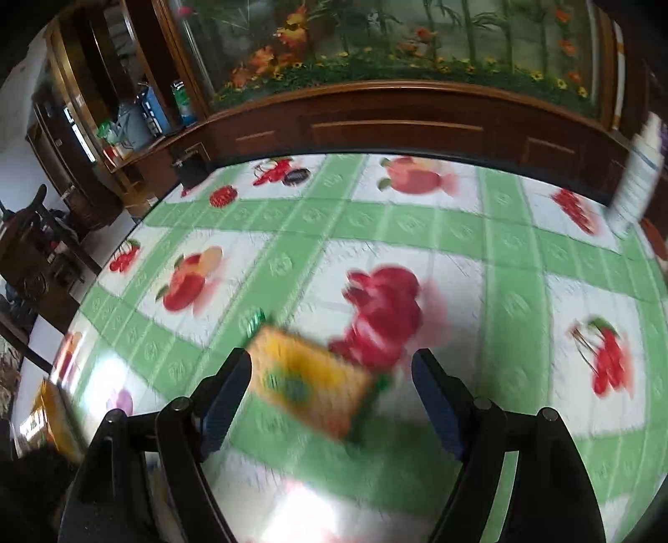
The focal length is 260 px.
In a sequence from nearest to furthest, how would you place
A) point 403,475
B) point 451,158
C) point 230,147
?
point 403,475, point 451,158, point 230,147

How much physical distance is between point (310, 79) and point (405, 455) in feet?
3.63

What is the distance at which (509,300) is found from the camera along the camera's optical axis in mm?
160

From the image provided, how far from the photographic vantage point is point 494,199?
22.4 centimetres

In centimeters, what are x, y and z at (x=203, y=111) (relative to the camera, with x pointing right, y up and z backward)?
(-62.3, 83.2, -93.6)

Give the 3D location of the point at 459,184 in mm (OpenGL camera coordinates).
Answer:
(143, 108, -246)

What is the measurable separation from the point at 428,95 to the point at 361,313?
0.88 meters

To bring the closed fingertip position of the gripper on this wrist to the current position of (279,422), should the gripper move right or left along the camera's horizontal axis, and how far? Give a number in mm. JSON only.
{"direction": "left", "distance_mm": 35}

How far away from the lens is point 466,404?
0.227 ft

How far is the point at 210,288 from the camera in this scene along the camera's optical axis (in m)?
0.23

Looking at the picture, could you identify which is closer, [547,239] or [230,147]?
[547,239]

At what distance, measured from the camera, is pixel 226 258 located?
9.90 inches

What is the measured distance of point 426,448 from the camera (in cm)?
12.0

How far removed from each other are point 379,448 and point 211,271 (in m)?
0.22

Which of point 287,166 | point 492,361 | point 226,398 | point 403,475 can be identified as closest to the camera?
point 226,398

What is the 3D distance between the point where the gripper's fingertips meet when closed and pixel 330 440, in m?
0.06

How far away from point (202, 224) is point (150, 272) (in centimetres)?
9.5

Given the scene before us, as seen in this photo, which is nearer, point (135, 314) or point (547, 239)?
point (547, 239)

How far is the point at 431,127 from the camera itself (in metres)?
0.76

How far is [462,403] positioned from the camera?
7.0cm

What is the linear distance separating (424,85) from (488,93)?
0.743ft

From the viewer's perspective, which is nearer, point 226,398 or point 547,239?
point 226,398

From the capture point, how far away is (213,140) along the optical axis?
1053 millimetres

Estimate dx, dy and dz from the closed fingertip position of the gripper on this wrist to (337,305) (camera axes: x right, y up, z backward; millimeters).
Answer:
(3, 19, -62)

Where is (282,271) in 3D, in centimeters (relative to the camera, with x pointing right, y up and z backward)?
(-4.3, 0.9, -22.3)

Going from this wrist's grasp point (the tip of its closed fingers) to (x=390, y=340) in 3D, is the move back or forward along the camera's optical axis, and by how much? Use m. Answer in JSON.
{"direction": "forward", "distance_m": 0.037}

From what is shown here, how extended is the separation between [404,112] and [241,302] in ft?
2.93
